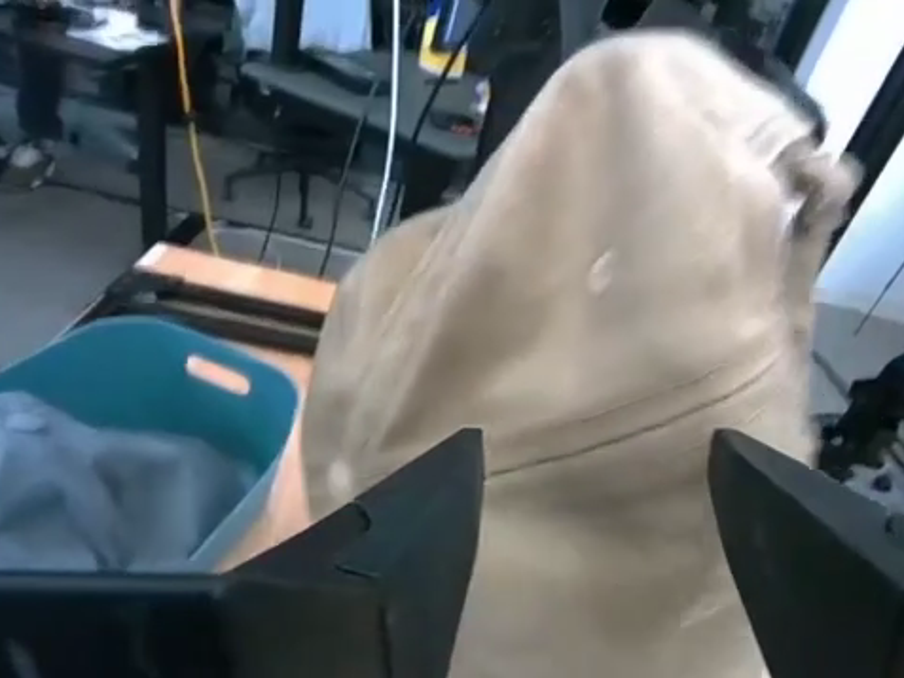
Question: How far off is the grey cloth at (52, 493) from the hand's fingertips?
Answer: My estimate: 361 millimetres.

